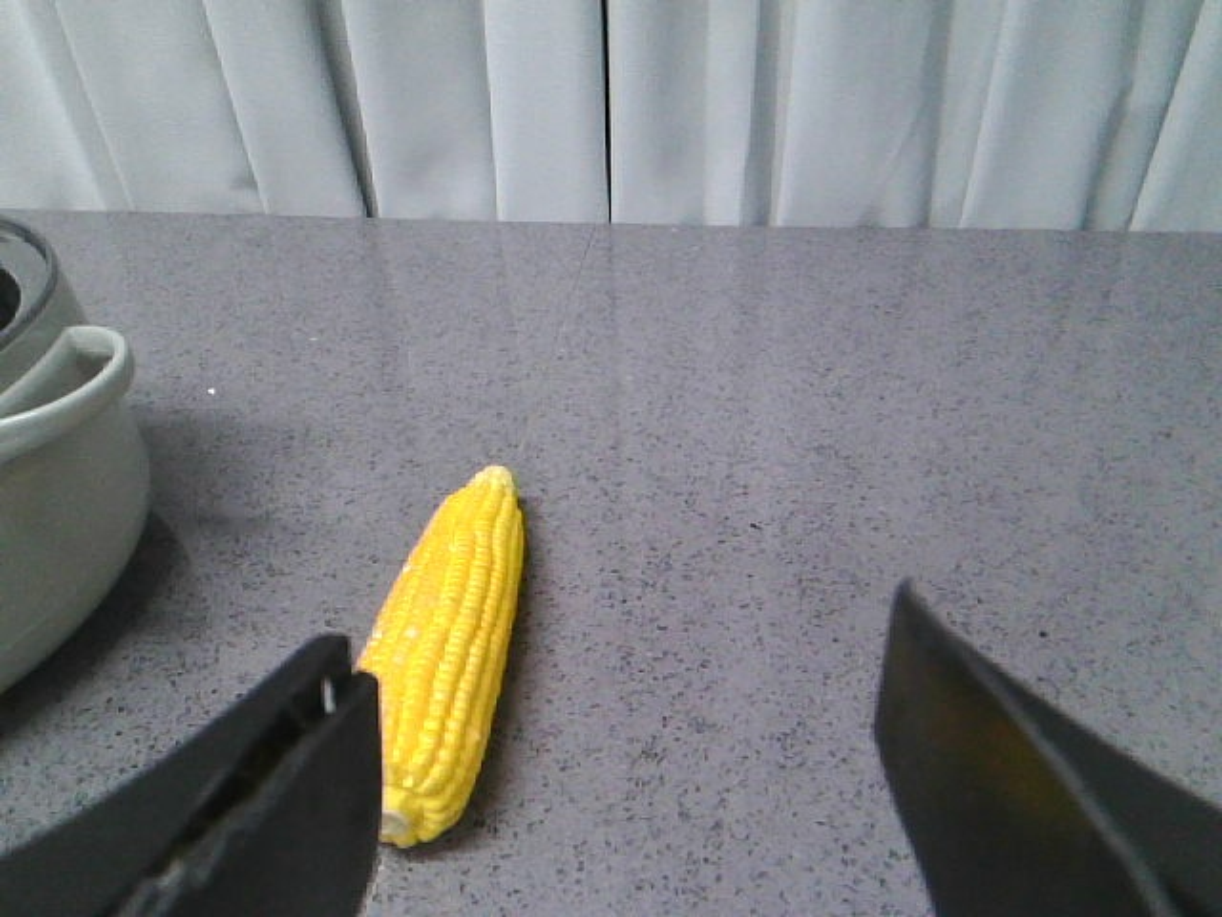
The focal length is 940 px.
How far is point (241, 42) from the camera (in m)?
0.69
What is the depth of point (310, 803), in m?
0.09
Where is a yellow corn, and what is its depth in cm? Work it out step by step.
Position in the image: (434, 654)
Opposite edges: (370, 640), (503, 666)
Span in the image = √((503 − 370)² + (666 − 640)²) = 136 px
Real span ≈ 4.8 cm
Depth = focal length × real span ÷ span in the image = 940 × 4.8 ÷ 136 = 33.2 cm
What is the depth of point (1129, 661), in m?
0.37
